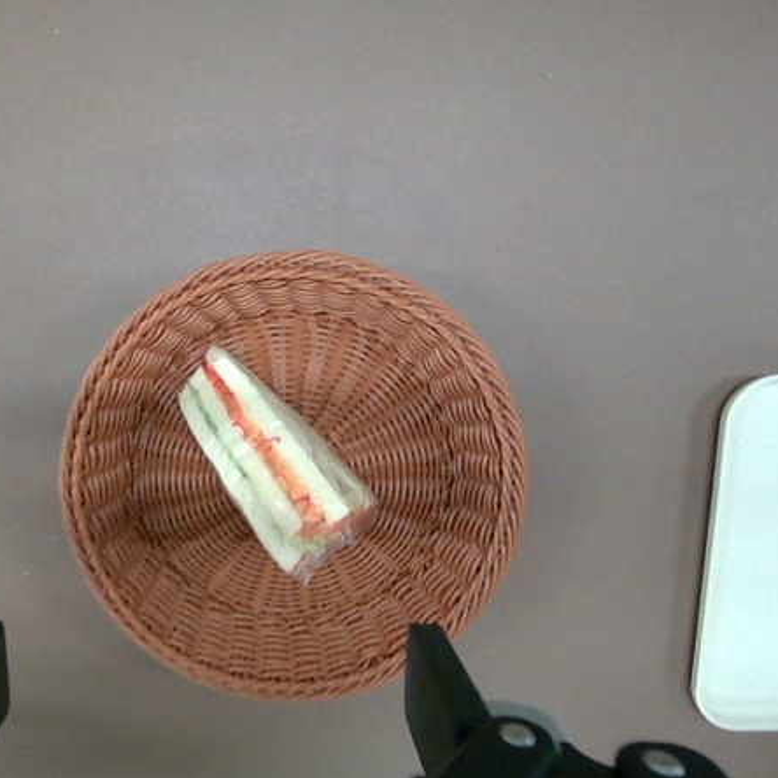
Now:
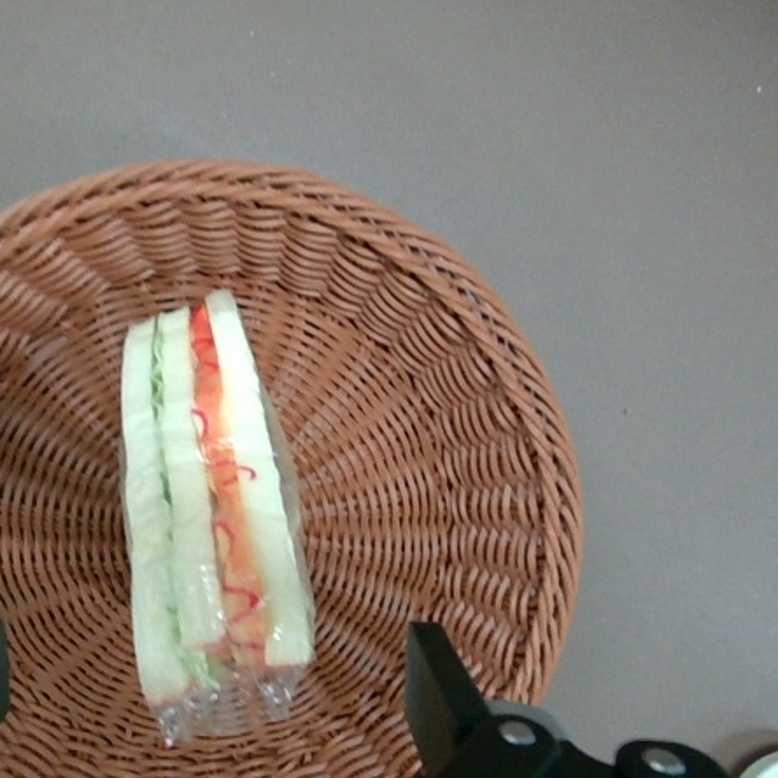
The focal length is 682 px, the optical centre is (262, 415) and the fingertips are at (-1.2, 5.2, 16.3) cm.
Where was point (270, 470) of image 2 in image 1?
[285, 432]
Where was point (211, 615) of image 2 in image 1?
[293, 519]
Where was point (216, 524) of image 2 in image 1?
[274, 475]
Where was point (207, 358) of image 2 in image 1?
[225, 389]
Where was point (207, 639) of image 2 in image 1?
[297, 530]
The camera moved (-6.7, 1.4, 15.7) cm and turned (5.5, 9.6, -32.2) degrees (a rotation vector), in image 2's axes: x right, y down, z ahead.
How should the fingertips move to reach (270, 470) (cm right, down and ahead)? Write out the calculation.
Match in image 1: (285, 432)
Lens distortion: small
Corrected for the turn = (285, 432) rotated by (-5.5, -9.6, 32.2) degrees = (145, 473)
Shift in x = 145 − 270 = -125 px
Pixels from centre = 145 − 262 = -117 px
Depth = (focal length × move right − pixels from centre × move ahead) ÷ shift = (682 × (-6.7) − (-117) × 15.7) ÷ (-125) = (-4569.4 − (-1836.9)) ÷ (-125) = -2732.5 ÷ (-125) = 21.9 cm
Right of the camera = (x − centre x) × depth ÷ focal length = (270 − 262) × 21.9 ÷ 682 = 0.3 cm
Down from the camera = (y − centre y) × depth ÷ focal length = (470 − 415) × 21.9 ÷ 682 = 1.8 cm
Offset = (right, down, depth) − fingertips = (0.3, 1.8, 21.9) − (-1.2, 5.2, 16.3) = (1.5, -3.4, 5.6) cm
Would the fingertips close on that exact spot? no
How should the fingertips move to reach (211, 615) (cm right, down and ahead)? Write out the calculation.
Match in image 1: (293, 519)
Lens distortion: small
Corrected for the turn = (293, 519) rotated by (-5.5, -9.6, 32.2) degrees = (103, 554)
Shift in x = 103 − 211 = -108 px
Pixels from centre = 103 − 262 = -159 px
Depth = (focal length × move right − pixels from centre × move ahead) ÷ shift = (682 × (-6.7) − (-159) × 15.7) ÷ (-108) = (-4569.4 − (-2496.3)) ÷ (-108) = -2073.1 ÷ (-108) = 19.2 cm
Right of the camera = (x − centre x) × depth ÷ focal length = (211 − 262) × 19.2 ÷ 682 = -1.4 cm
Down from the camera = (y − centre y) × depth ÷ focal length = (615 − 415) × 19.2 ÷ 682 = 5.6 cm
Offset = (right, down, depth) − fingertips = (-1.4, 5.6, 19.2) − (-1.2, 5.2, 16.3) = (-0.2, 0.4, 2.9) cm
Would the fingertips close on that exact spot? no
